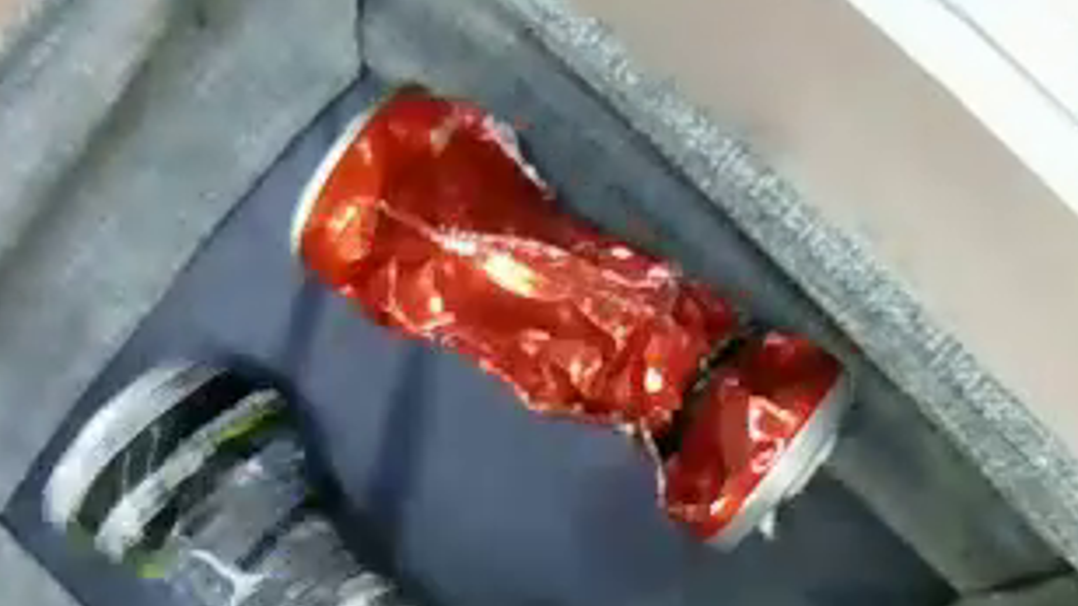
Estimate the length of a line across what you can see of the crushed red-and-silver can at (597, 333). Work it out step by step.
Actual size ≈ 12.3 cm
Edge pixels: (335, 148), (807, 481)
Size in pixels = √((807 − 335)² + (481 − 148)²) = 578 px
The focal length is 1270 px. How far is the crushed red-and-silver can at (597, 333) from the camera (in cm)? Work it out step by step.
Distance = focal length × actual size / size in pixels = 1270 × 12.3 / 578 = 27.0 cm
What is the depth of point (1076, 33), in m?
0.431
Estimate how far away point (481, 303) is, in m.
0.276
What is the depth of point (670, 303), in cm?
26.4
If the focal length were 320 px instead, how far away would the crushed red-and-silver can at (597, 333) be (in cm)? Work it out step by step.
Distance = focal length × actual size / size in pixels = 320 × 12.3 / 578 = 6.8 cm
